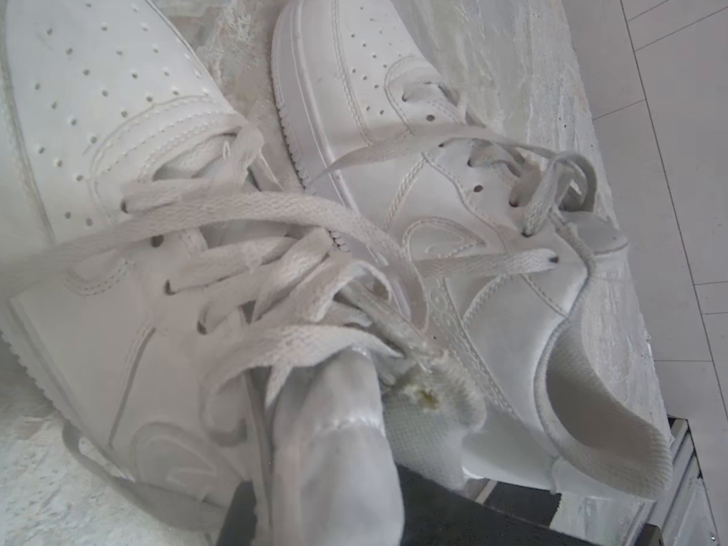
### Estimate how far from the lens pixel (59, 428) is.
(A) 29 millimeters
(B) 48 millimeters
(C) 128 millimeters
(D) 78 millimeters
(C) 128 millimeters

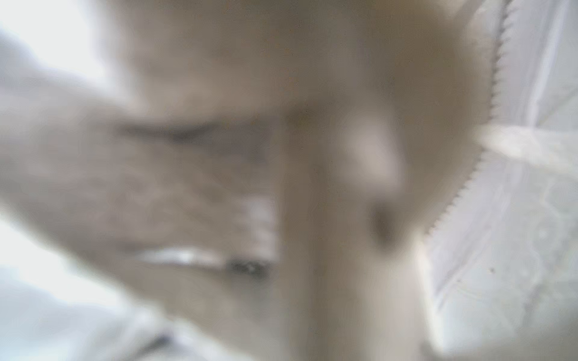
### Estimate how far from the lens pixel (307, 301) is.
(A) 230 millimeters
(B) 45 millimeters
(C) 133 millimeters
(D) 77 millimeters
(D) 77 millimeters

